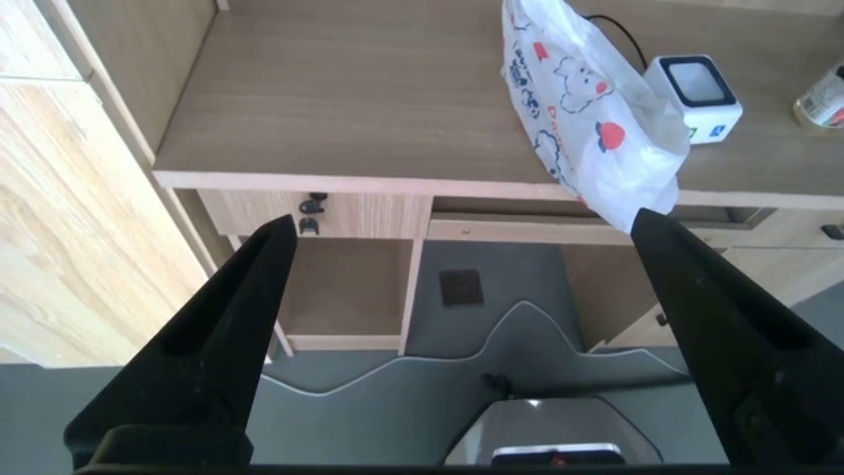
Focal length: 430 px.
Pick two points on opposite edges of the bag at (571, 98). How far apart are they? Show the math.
Physical size: about 27.7 cm
Opposite edges: (502, 36), (679, 195)
Size in the image = sqrt((679 - 502)^2 + (195 - 36)^2) = 238 px
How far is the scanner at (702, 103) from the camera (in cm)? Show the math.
Physical size: about 13.0 cm
Opposite edges: (669, 55), (726, 136)
Size in the image = sqrt((726 - 669)^2 + (136 - 55)^2) = 99 px
Depth = focal length * physical size / size in the image = 430 * 13.0 / 99 = 56.5 cm
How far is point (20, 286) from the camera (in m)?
0.623
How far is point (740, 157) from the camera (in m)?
0.566
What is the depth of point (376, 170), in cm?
47.6
